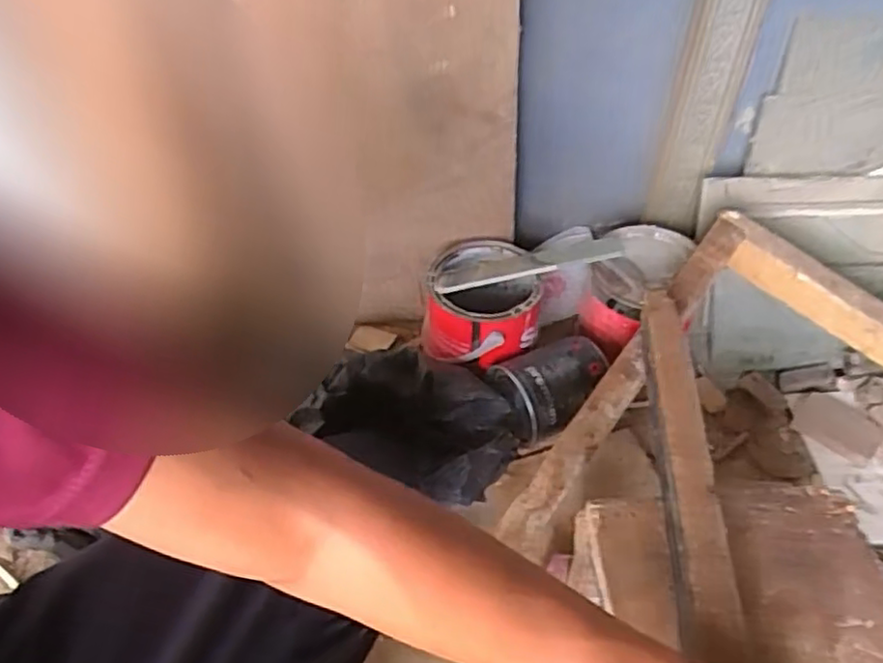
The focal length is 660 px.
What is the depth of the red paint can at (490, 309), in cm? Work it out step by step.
Opposite edges: (482, 238), (482, 368)
Real span ≈ 17.3 cm
Span in the image = 368 - 238 = 130 px
Distance = focal length * real span / span in the image = 660 * 17.3 / 130 = 87.8 cm
